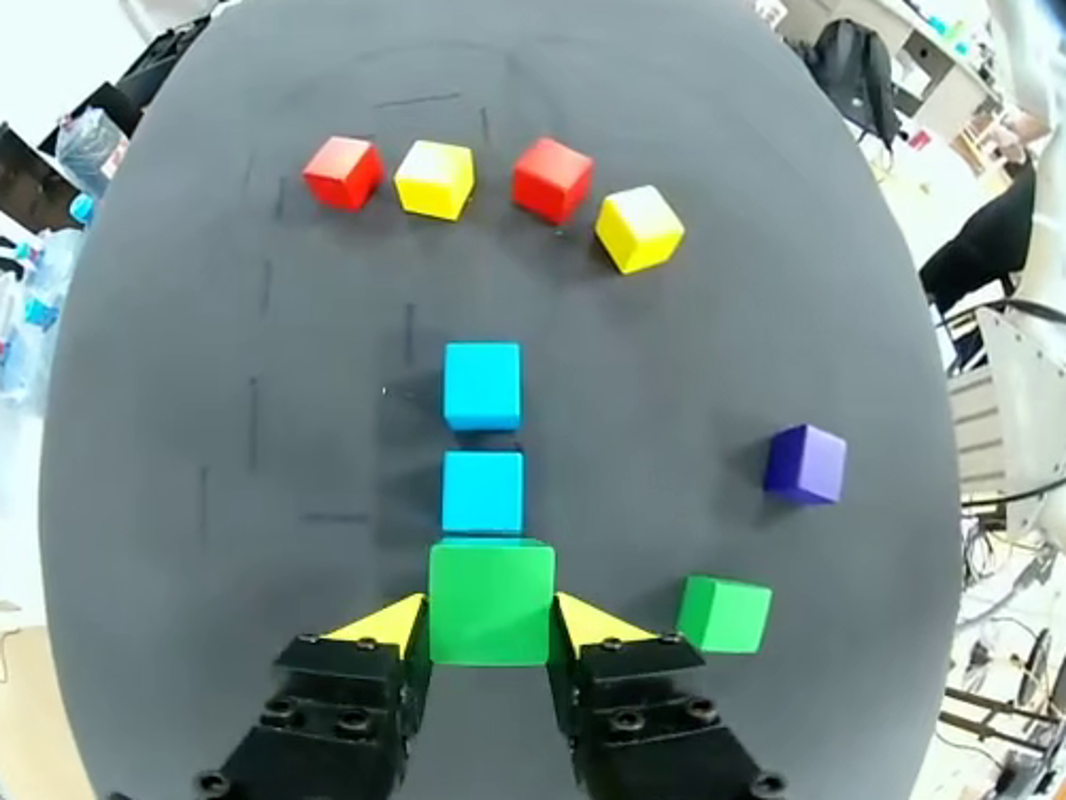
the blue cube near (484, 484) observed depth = 16.9 cm
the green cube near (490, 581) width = 3.1 cm
